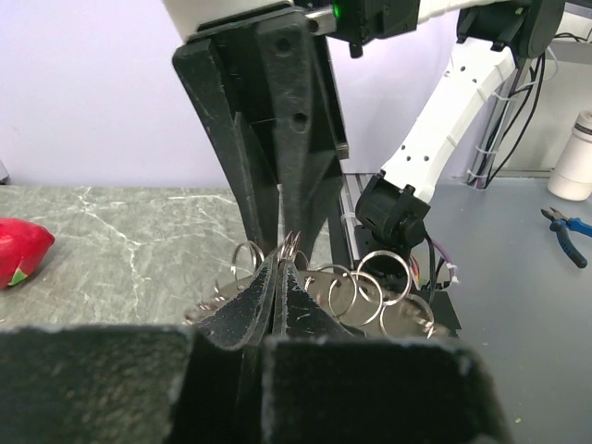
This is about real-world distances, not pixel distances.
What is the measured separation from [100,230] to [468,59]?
24.15 inches

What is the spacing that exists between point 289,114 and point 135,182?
722 mm

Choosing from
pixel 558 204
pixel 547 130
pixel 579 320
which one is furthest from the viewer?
pixel 547 130

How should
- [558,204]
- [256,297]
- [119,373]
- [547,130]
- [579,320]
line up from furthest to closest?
[547,130] → [558,204] → [579,320] → [256,297] → [119,373]

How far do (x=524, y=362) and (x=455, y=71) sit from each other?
0.357 metres

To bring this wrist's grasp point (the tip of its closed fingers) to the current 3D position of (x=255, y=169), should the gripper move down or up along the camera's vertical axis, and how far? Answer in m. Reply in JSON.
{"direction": "up", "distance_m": 0.046}

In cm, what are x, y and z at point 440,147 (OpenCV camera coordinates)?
(17.4, -9.2, 43.0)

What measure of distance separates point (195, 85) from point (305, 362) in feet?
0.539

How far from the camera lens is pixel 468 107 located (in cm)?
41.8

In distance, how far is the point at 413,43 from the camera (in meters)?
0.635

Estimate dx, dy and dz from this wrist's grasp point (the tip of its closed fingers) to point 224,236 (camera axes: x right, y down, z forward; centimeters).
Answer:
(-11.5, 0.3, 47.1)

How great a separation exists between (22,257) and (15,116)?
0.376m

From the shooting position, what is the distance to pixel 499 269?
0.559 metres

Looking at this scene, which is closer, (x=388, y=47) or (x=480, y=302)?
(x=480, y=302)

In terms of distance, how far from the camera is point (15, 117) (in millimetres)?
706

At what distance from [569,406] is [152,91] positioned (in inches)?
30.71

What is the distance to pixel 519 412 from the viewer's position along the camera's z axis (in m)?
0.384

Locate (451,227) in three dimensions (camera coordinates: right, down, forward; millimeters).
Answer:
(281, 5, 646)

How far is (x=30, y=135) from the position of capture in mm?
728

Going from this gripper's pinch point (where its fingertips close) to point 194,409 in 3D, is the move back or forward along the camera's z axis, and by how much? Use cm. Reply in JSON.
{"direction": "back", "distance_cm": 11.0}

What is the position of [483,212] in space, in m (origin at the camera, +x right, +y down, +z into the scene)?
(0.359, -0.023, 0.685)

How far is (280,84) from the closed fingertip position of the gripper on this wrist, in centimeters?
8.1

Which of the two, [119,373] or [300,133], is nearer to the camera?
[119,373]

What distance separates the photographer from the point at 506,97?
65.1 centimetres

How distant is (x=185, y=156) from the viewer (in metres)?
0.759

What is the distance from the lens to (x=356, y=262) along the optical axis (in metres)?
0.569

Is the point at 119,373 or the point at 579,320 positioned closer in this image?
the point at 119,373
